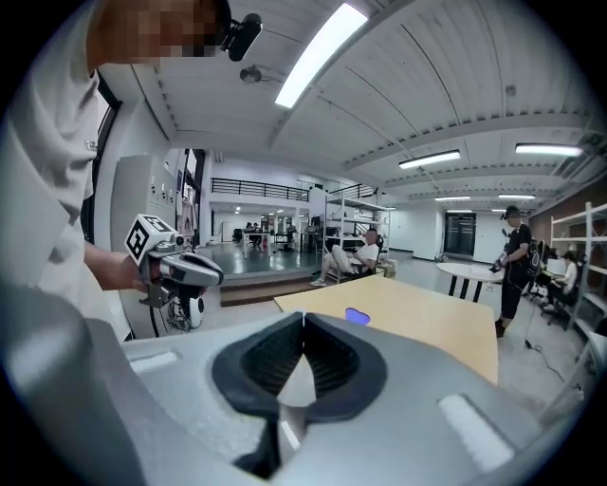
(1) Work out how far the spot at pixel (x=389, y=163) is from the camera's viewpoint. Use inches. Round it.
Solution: The camera is 121 in from the spot at pixel (x=389, y=163).
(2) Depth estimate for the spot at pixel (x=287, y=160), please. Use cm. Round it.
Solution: Roughly 300 cm from the viewpoint.
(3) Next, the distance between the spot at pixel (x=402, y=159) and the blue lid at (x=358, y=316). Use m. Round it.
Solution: Looks like 3.77 m.
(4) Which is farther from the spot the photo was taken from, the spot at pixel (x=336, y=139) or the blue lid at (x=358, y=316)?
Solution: The spot at pixel (x=336, y=139) is more distant.
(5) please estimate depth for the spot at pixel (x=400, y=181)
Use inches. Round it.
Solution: About 154 in.
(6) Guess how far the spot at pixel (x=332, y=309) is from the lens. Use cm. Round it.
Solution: 71 cm.
